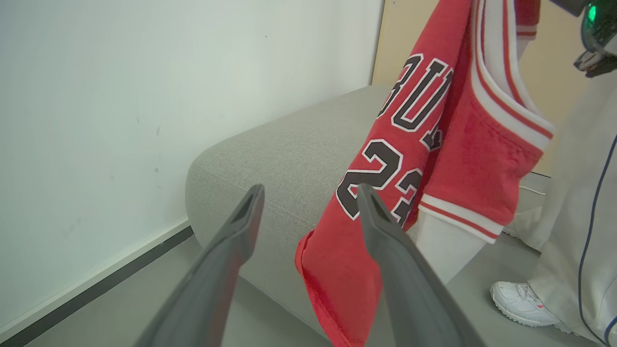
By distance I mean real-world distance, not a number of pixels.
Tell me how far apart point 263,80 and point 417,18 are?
746 millimetres

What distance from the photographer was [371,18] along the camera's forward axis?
122.7 cm

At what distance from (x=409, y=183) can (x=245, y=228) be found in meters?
0.183

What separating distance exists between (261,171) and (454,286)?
60.7 cm

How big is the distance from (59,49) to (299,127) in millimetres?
485

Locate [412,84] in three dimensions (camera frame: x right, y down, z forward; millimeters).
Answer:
(93, -90, 210)

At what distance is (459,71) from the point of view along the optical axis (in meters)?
0.195

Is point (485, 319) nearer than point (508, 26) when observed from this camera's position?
No

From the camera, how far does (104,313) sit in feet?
1.670

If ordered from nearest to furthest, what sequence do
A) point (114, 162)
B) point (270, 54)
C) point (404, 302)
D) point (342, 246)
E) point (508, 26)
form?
point (404, 302)
point (508, 26)
point (342, 246)
point (114, 162)
point (270, 54)

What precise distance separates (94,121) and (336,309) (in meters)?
0.562

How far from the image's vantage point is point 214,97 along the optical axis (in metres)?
0.650

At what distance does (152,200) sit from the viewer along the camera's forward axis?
594mm

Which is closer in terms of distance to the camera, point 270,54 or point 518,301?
point 518,301

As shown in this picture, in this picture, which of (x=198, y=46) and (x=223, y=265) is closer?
(x=223, y=265)

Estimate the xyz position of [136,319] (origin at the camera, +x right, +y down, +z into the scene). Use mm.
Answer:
(-399, 315, 511)

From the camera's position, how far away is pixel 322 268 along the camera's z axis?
0.946 feet

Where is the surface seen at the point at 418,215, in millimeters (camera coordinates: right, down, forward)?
(104, 31, 222)

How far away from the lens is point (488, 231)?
0.616 feet

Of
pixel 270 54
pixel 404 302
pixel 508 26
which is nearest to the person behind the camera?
pixel 404 302

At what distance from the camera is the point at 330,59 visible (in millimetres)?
1063

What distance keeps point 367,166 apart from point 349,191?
0.108ft

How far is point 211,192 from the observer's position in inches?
18.42
